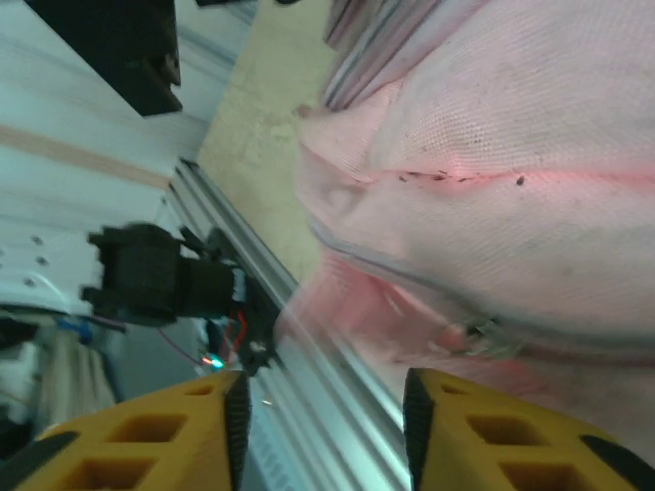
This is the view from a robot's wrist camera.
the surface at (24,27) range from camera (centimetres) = 49.2
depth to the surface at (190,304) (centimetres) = 38.4
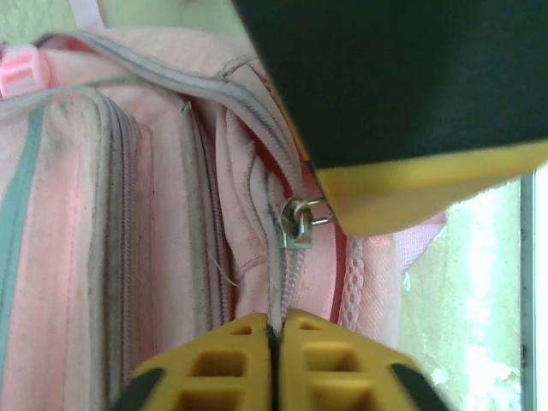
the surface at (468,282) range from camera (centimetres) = 18.9
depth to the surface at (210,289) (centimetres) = 12.9
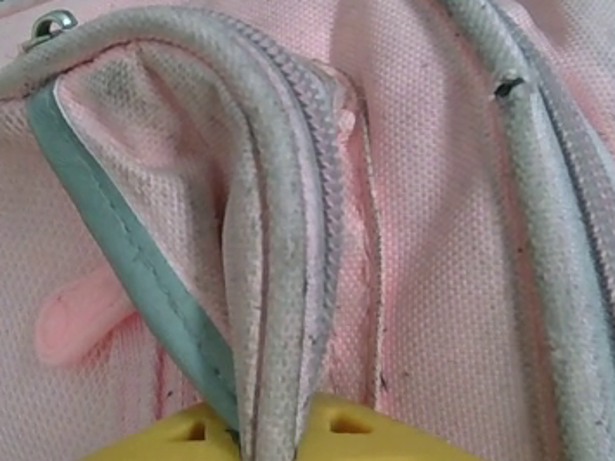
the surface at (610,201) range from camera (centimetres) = 9.5
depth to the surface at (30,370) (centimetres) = 13.8
